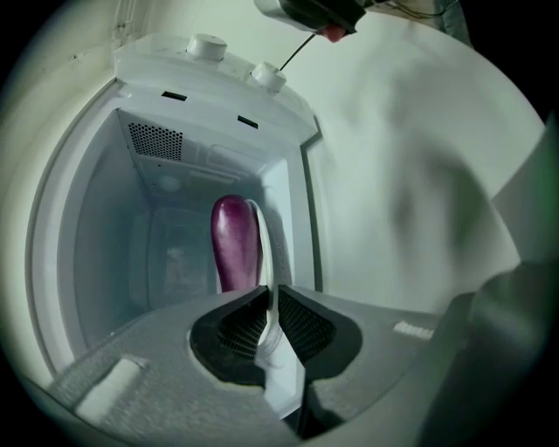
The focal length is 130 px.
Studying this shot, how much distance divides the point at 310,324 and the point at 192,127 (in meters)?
0.182

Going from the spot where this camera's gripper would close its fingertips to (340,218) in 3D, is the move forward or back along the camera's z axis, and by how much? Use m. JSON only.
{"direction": "forward", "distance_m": 0.033}

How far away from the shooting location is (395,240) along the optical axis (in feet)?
0.303

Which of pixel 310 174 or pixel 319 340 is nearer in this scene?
pixel 319 340

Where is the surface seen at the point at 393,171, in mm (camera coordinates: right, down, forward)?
(114, -48, 102)

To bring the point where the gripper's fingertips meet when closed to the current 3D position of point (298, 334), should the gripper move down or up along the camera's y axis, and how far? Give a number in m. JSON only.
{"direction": "down", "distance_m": 0.029}

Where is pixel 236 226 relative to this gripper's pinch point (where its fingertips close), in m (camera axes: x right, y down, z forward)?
(-0.049, -0.047, 0.014)

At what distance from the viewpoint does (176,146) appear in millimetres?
110

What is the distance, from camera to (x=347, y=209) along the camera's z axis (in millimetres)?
138

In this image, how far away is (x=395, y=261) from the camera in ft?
0.288

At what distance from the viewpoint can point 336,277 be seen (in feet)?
0.417

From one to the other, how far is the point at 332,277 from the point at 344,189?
0.101m

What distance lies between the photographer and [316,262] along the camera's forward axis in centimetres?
15.2

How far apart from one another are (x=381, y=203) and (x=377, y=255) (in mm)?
50

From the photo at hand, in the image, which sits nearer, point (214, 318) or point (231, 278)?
point (214, 318)

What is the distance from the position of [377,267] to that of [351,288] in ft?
0.107

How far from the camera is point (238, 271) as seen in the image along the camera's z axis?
125 millimetres

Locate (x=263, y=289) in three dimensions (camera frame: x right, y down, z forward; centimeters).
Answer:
(-1.3, 5.7, 10.1)

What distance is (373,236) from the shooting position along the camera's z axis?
0.359 ft

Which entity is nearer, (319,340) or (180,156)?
(319,340)

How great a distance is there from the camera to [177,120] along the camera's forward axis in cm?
8.4

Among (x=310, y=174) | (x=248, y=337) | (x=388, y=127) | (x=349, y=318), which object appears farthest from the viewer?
(x=310, y=174)

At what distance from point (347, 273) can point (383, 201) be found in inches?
3.18

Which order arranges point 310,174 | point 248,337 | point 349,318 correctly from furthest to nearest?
1. point 310,174
2. point 248,337
3. point 349,318

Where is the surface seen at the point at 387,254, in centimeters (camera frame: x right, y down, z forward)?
(9.5, 3.1, 9.5)

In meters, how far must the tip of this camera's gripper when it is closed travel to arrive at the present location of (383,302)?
0.088

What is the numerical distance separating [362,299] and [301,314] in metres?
0.068
